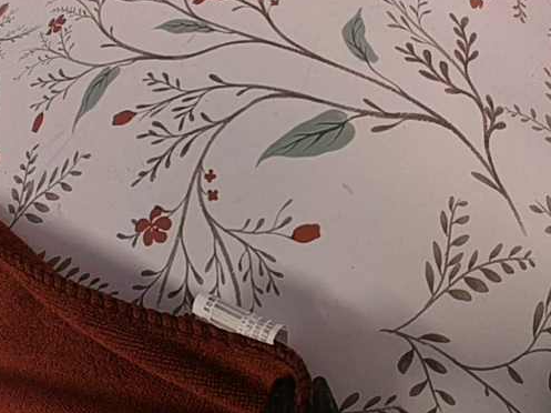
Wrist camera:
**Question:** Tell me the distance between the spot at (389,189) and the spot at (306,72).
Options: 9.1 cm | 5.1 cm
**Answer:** 5.1 cm

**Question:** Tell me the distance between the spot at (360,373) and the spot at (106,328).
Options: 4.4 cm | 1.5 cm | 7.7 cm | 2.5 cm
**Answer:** 7.7 cm

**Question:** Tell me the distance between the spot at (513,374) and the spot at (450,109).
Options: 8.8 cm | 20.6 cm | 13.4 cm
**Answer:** 8.8 cm

